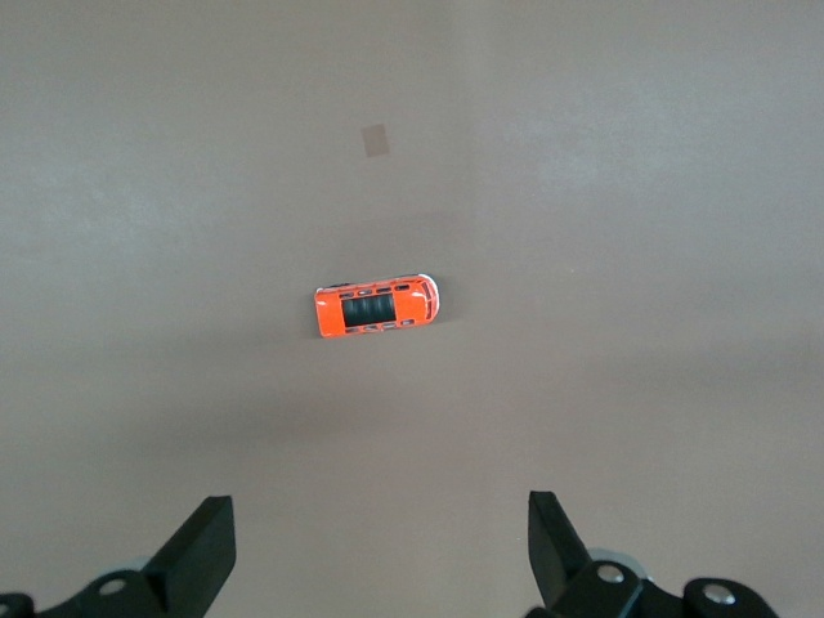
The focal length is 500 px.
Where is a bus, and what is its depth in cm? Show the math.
Location: (375, 307)
Edge pixels: (317, 313), (438, 297)
Span in the image = sqrt((438 - 317)^2 + (313 - 297)^2) = 122 px
Actual span: about 12.0 cm
Depth = focal length * actual span / span in the image = 500 * 12.0 / 122 = 49.2 cm
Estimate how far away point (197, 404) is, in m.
0.551
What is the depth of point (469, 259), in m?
0.523
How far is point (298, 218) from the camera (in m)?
0.517
